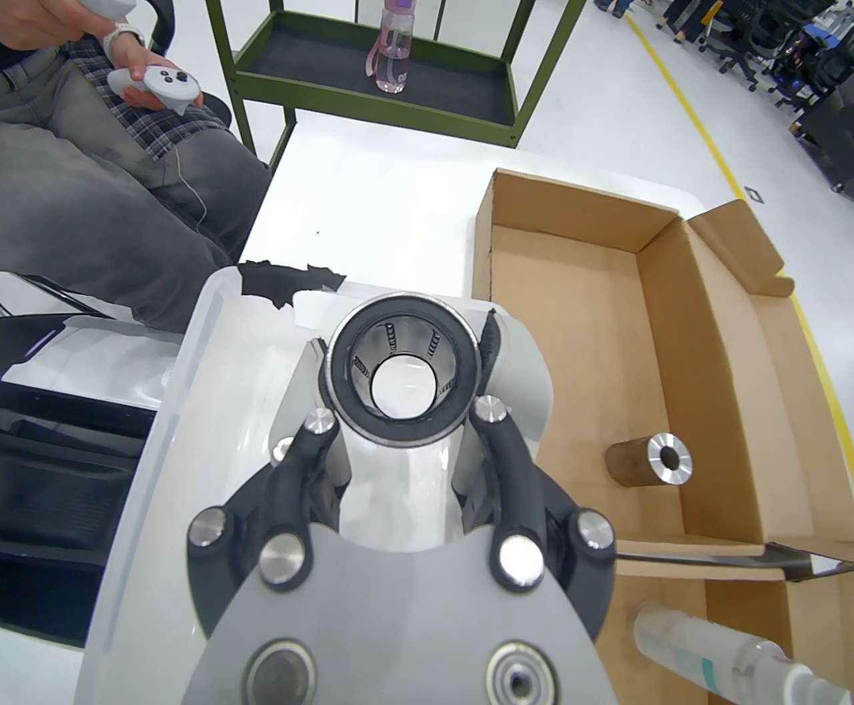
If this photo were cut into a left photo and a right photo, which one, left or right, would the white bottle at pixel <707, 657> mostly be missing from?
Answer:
Left.
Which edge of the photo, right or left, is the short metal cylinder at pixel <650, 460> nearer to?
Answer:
Right.
